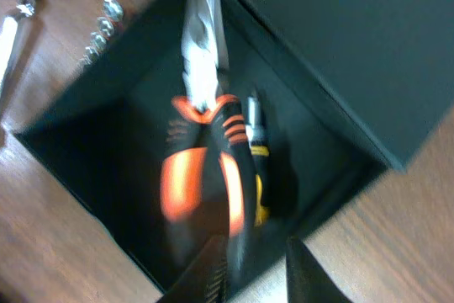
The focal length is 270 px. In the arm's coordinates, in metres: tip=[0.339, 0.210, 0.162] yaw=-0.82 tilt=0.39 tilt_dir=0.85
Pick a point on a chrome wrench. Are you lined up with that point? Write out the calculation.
Chrome wrench: at (7, 54)
Spot straight below the gripper: (263, 183)
Offset right in the image ~ -0.261 m
Offset up in the image ~ 0.122 m
Image right, in the arm's axes = (cos(yaw), sin(yaw)) = (cos(-0.82), sin(-0.82)) = (0.682, -0.731)
Image up, in the arm's axes = (-sin(yaw), cos(yaw)) = (0.731, 0.682)
Move = offset right * image right + offset up * image up = -0.261 * (0.682, -0.731) + 0.122 * (0.731, 0.682) = (-0.089, 0.274) m
Target = tip + move = (0.339, 0.210) + (-0.089, 0.274) = (0.250, 0.484) m
Distance to move = sqrt((-0.089)**2 + 0.274**2) = 0.288 m
Lined up (within 0.02 m)? 0.288 >= 0.02, so no
